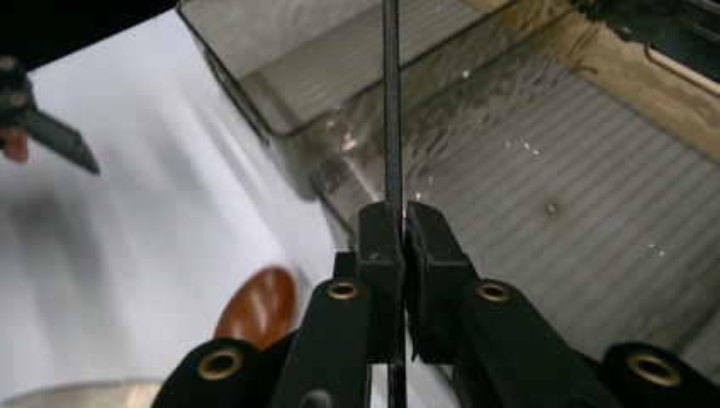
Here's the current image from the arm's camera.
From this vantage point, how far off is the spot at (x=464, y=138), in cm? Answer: About 27.2 centimetres from the camera.
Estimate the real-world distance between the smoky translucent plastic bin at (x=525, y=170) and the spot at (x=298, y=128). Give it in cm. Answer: ~16.2 centimetres
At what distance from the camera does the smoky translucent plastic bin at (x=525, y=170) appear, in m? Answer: Roughly 0.258 metres.
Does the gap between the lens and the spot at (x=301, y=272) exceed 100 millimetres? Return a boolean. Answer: true
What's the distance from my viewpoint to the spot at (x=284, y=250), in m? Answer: 0.247 metres or so.
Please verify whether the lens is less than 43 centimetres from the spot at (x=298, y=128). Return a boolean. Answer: true
